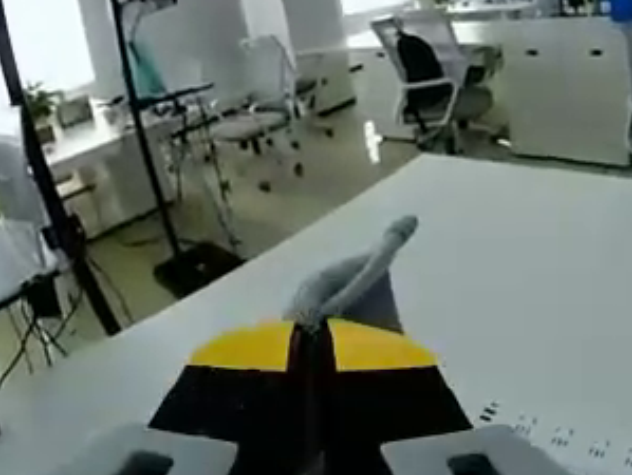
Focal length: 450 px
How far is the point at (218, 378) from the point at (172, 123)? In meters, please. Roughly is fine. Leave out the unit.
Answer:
2.2
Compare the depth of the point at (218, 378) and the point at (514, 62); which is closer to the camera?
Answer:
point at (218, 378)
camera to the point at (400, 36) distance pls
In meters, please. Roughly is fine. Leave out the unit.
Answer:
2.3
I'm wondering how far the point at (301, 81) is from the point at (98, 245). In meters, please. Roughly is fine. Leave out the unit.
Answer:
2.2
